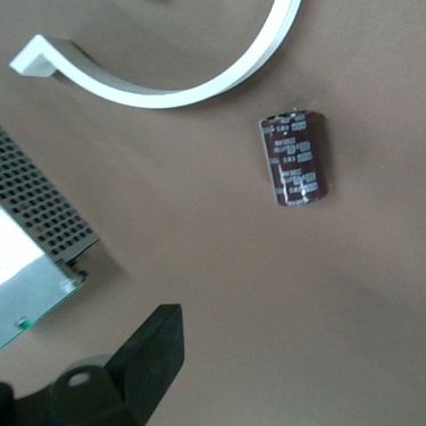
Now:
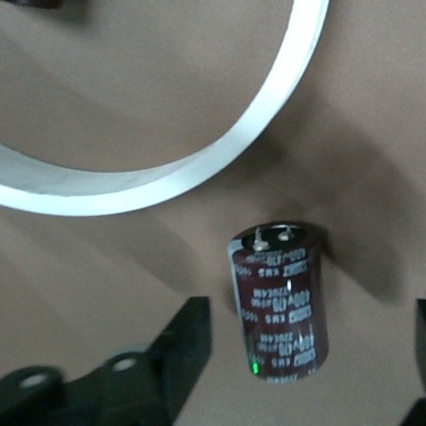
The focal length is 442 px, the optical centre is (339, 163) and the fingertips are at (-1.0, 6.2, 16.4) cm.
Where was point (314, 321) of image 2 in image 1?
[315, 164]
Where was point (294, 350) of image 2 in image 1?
[303, 181]
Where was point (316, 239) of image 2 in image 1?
[313, 114]
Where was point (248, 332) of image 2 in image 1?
[274, 173]
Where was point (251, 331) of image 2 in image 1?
[276, 171]
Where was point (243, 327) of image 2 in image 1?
[271, 171]
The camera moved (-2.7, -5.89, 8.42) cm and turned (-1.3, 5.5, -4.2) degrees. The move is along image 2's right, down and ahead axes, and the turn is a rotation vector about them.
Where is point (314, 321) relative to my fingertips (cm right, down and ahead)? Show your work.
Same point in image 1: (315, 164)
Lens distortion: small
With the camera's turn undone = (315, 164) rotated by (1.3, -5.5, 4.2) degrees = (272, 151)
Parallax in y = 151 - 321 = -170 px
Pixels from centre = 151 - 163 = -12 px
Depth = (focal length * move down - pixels from centre * move ahead) / parallax = (442 * (-5.89) - (-12) * 8.42) / (-170) = (-2603.38 - (-101.04)) / (-170) = -2502.34 / (-170) = 14.7 cm
Right of the camera = (x - centre x) * depth / focal length = (314 - 339) * 14.7 / 442 = -0.8 cm
Down from the camera = (y - centre y) * depth / focal length = (321 - 163) * 14.7 / 442 = 5.3 cm
From the fingertips = (right, down, depth) - fingertips = (-0.8, 5.3, 14.7) - (-1.0, 6.2, 16.4) = (0.2, -0.9, -1.7) cm
If I closed now, would that point be between the fingertips? maybe
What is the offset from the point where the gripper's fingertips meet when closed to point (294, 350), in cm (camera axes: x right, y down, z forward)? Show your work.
Same point in image 1: (303, 181)
Lens distortion: small
With the camera's turn undone = (303, 181) rotated by (1.3, -5.5, 4.2) degrees = (259, 167)
Parallax in y = 167 - 350 = -183 px
Pixels from centre = 167 - 163 = 4 px
Depth = (focal length * move down - pixels from centre * move ahead) / parallax = (442 * (-5.89) - 4 * 8.42) / (-183) = (-2603.38 - 33.68) / (-183) = -2637.06 / (-183) = 14.4 cm
Right of the camera = (x - centre x) * depth / focal length = (294 - 339) * 14.4 / 442 = -1.5 cm
Down from the camera = (y - centre y) * depth / focal length = (350 - 163) * 14.4 / 442 = 6.1 cm
From the fingertips = (right, down, depth) - fingertips = (-1.5, 6.1, 14.4) - (-1.0, 6.2, 16.4) = (-0.5, -0.1, -2.0) cm
If I closed now, would that point be between the fingertips? yes
